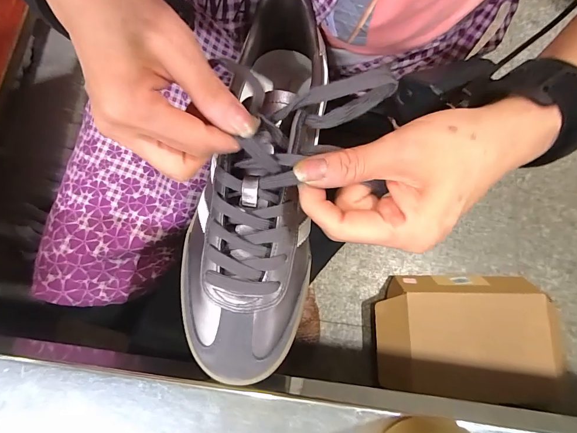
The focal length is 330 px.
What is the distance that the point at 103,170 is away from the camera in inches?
14.12

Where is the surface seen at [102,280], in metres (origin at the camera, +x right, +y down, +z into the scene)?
(-0.217, 0.075, 0.376)

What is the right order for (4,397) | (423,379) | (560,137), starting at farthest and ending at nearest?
(423,379) > (4,397) > (560,137)

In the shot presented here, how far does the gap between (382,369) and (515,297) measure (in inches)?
15.55

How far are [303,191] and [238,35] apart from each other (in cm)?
15.6

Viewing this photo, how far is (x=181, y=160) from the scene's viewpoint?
0.581 ft

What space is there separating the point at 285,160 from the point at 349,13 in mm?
105

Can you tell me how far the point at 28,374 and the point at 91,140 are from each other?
24.9 cm

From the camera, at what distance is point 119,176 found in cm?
36.1

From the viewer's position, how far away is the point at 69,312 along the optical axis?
943 millimetres

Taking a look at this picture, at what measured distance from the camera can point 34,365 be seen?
21.4 centimetres

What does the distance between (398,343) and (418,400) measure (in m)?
0.127

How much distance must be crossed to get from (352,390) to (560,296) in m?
0.653

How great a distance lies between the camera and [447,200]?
16.2 cm

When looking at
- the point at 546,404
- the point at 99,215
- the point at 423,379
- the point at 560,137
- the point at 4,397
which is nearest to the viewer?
the point at 560,137

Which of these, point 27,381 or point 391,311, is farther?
point 391,311

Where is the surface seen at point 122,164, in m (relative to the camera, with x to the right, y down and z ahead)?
(-0.189, -0.059, 0.360)

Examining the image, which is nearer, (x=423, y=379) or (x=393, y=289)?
(x=423, y=379)

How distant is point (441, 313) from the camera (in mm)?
878

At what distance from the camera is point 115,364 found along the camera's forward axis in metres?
0.375

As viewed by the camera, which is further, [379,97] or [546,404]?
[546,404]

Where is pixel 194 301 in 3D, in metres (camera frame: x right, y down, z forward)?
(-0.064, 0.057, 0.221)

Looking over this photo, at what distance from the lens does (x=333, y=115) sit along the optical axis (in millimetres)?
195
